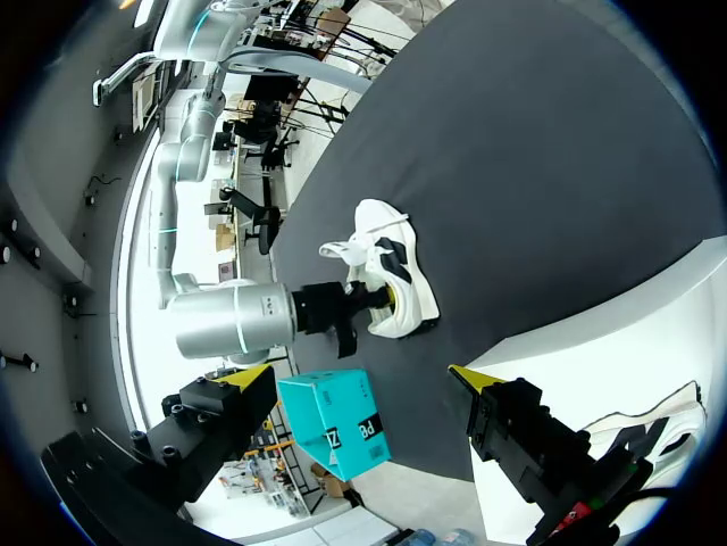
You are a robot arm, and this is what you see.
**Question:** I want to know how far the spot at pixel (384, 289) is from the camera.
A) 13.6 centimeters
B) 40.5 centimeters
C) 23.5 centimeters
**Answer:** B)

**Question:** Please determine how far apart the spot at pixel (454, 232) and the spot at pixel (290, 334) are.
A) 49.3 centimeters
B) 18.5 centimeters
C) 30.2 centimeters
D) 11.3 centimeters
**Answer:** C)

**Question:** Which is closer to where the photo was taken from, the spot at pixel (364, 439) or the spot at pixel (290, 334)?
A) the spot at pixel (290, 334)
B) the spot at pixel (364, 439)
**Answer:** A)

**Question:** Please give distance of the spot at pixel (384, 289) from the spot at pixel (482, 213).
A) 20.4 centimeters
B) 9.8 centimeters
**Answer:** A)

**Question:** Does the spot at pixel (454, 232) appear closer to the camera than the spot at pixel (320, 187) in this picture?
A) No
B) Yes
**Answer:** B)

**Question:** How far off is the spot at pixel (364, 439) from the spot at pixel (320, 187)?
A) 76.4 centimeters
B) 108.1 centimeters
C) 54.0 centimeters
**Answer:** A)

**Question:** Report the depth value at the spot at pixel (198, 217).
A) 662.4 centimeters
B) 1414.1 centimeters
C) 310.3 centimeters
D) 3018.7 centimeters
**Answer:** C)

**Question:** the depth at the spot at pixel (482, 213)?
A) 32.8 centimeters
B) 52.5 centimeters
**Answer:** A)

